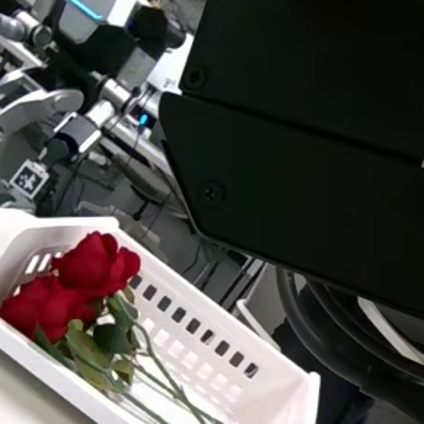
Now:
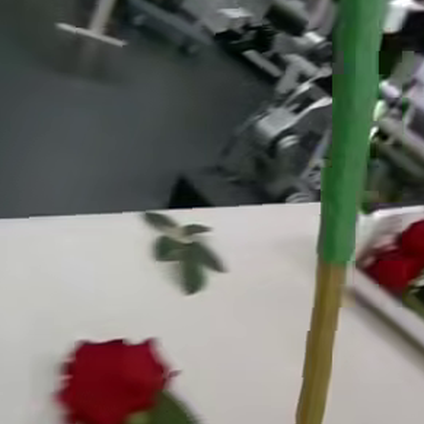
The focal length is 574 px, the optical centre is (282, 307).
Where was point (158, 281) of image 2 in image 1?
out of view
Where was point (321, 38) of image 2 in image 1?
[36, 22]
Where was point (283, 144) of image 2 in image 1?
out of view
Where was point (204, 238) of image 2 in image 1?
out of view
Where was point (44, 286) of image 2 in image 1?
out of view
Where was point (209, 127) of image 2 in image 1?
out of view
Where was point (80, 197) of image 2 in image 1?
out of view
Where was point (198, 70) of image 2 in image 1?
out of view
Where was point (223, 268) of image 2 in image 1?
out of view
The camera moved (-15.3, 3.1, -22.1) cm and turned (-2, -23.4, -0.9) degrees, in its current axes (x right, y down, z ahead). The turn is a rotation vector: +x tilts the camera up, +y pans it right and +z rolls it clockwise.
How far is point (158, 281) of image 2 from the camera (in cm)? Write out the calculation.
Match in image 1: out of view, so can't triangulate
Depth ≈ 61.6 cm
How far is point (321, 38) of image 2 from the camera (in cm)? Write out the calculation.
Match in image 1: (36, 22)
Lens distortion: too large to triangulate
Depth ≈ 237.9 cm
